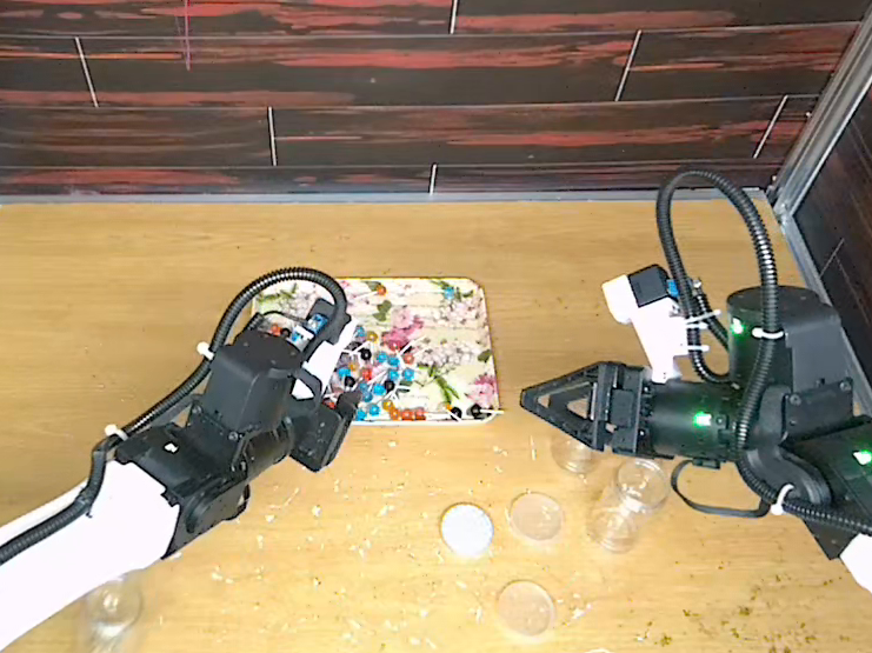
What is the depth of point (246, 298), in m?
0.628
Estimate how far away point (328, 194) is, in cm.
123.4
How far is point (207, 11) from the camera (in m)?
0.998
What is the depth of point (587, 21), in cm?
101.5
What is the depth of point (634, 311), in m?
0.666
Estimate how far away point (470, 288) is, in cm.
111.1
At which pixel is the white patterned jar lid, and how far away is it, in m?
(467, 532), 0.907 m
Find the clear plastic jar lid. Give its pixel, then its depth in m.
(536, 518), 0.926 m
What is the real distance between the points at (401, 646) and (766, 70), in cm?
82.4
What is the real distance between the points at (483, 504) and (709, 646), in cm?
25.2
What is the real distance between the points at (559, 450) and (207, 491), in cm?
50.9
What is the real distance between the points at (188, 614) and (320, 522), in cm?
16.3
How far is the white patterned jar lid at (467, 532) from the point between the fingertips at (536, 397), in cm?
25.0
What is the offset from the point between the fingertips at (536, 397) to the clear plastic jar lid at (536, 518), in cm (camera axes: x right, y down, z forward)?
4.8, 15.7, 20.3
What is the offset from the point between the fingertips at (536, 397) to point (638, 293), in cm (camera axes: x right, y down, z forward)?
6.7, -8.8, -5.4
